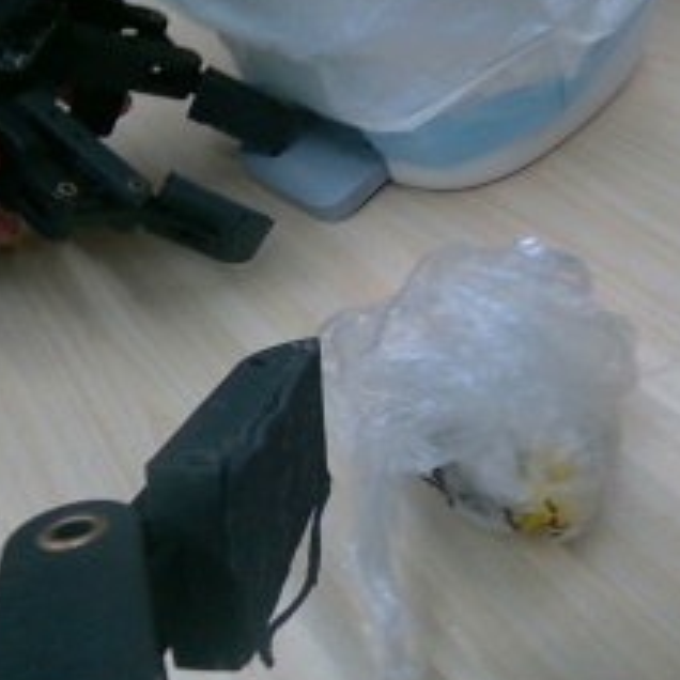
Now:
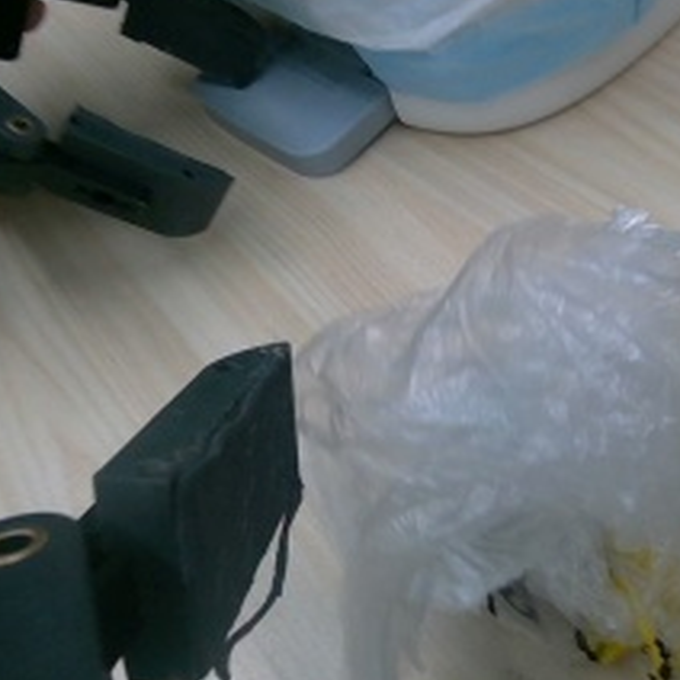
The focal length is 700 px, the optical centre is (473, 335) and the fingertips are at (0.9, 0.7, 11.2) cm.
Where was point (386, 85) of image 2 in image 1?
[383, 155]
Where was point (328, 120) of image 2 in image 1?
[340, 180]
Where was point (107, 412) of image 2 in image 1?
[182, 390]
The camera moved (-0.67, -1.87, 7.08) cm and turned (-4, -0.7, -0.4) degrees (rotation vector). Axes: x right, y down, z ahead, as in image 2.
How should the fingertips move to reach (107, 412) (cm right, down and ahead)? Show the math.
Same point in image 1: (182, 390)
Lens distortion: small
Without the rotation = (182, 390) rotated by (4, 0.7, 0.4) degrees = (193, 339)
Shift in x = 193 - 107 = 86 px
Pixels from centre = 193 - 473 = -280 px
Depth = (focal length * move right - pixels from centre * move ahead) / shift = (700 * (-0.67) - (-280) * 7.08) / 86 = (-469 - (-1982.4)) / 86 = 1513.4 / 86 = 17.6 cm
Right of the camera = (x - centre x) * depth / focal length = (107 - 473) * 17.6 / 700 = -9.2 cm
Down from the camera = (y - centre y) * depth / focal length = (412 - 335) * 17.6 / 700 = 1.9 cm
Offset = (right, down, depth) - fingertips = (-9.2, 1.9, 17.6) - (0.9, 0.7, 11.2) = (-10.1, 1.2, 6.4) cm
Between the fingers? no
